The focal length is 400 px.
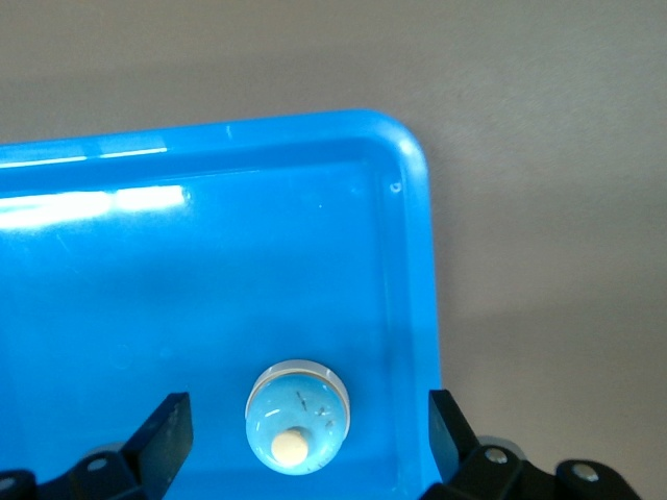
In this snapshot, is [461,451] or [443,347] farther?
[443,347]

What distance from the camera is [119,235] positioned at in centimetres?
24.3

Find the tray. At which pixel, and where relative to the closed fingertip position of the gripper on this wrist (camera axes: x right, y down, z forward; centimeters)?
(208, 271), offset (-6.6, -4.8, 8.1)

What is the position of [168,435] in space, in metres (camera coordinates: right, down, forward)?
(-0.054, 0.059, 0.129)

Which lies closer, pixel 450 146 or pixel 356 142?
pixel 356 142

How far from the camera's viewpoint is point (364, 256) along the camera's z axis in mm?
241

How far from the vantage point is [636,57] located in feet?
0.746

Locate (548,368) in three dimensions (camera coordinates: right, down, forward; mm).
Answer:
(134, 74, 252)

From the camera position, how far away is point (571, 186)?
237 millimetres

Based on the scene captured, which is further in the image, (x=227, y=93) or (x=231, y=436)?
(x=231, y=436)

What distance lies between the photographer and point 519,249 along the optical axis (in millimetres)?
243

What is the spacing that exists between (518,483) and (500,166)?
0.184 m

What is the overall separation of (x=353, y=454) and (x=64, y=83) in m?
0.288

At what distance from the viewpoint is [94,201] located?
0.241 m

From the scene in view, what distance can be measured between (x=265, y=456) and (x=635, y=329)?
235 mm

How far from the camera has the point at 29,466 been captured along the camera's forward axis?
265mm

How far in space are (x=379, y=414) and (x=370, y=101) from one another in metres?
0.191

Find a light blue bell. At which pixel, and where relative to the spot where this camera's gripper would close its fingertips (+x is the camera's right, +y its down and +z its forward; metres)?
(297, 416), offset (-0.010, 0.030, 0.056)

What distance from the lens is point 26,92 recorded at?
23.6 cm
